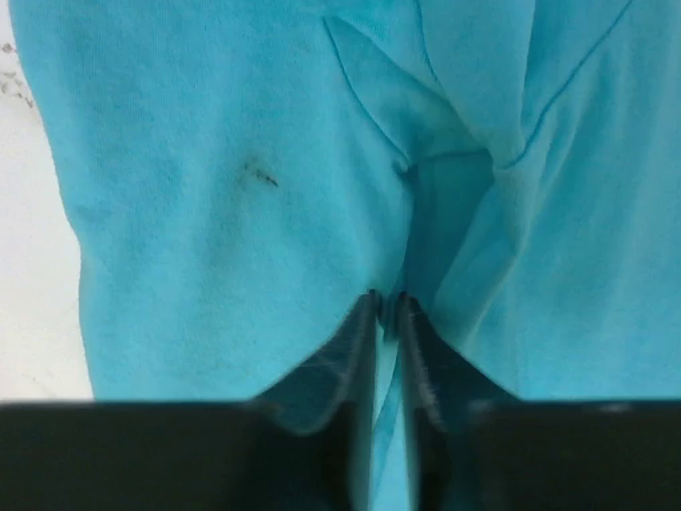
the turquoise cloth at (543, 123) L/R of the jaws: Right.
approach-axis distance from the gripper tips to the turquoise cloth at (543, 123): 1.8 cm.
